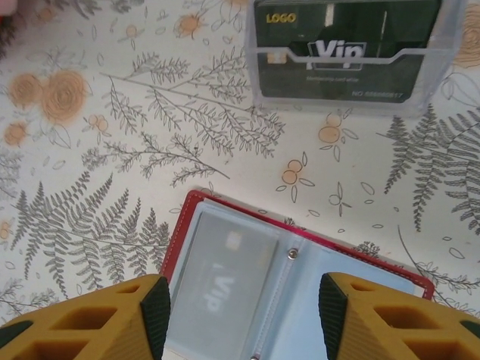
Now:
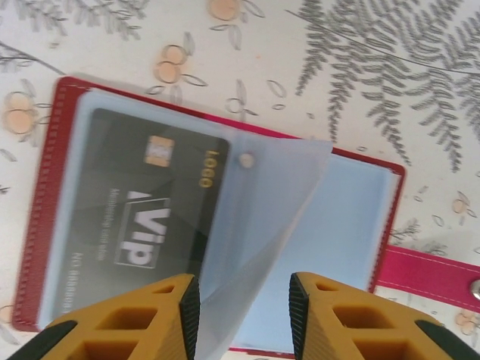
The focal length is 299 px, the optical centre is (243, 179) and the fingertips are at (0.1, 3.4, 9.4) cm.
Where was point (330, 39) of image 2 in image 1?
[414, 151]
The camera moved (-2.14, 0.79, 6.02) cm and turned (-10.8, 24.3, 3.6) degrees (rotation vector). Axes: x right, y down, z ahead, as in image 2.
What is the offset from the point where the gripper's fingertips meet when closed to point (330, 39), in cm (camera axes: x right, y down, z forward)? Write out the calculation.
In image 1: (414, 151)
Lens distortion: small
Without the rotation = (414, 151) rotated by (10.8, -24.3, -3.6) degrees = (271, 93)
Parallax in x = 271 − 330 = -59 px
Pixels from centre = 271 − 243 = 28 px
Depth = (focal length × move right − pixels from centre × move ahead) / parallax = (299 × (-2.14) − 28 × 6.02) / (-59) = (-639.86 − 168.56) / (-59) = -808.42 / (-59) = 13.7 cm
Right of the camera = (x − centre x) × depth / focal length = (330 − 243) × 13.7 / 299 = 4.0 cm
Down from the camera = (y − centre y) × depth / focal length = (39 − 179) × 13.7 / 299 = -6.4 cm
Offset = (right, down, depth) − fingertips = (4.0, -6.4, 13.7) − (0.1, 3.4, 9.4) = (3.9, -9.8, 4.3) cm
Between the fingers? no
